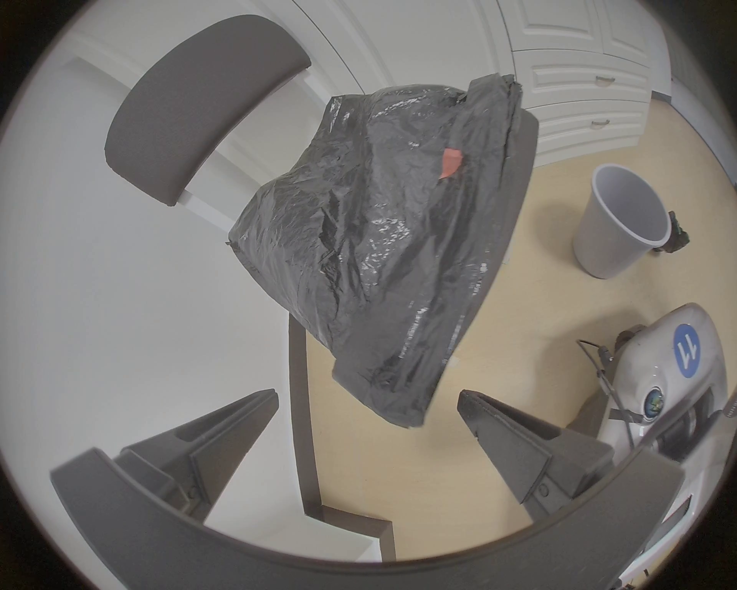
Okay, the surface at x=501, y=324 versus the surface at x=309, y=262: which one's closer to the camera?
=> the surface at x=309, y=262
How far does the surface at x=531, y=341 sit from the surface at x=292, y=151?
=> 0.824 metres
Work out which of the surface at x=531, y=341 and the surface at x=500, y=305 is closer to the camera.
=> the surface at x=531, y=341
